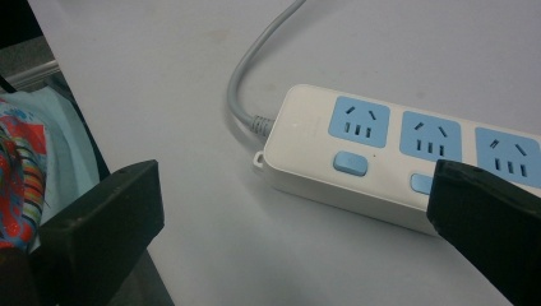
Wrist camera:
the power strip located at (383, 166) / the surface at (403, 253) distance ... 2.1 in
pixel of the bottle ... not visible
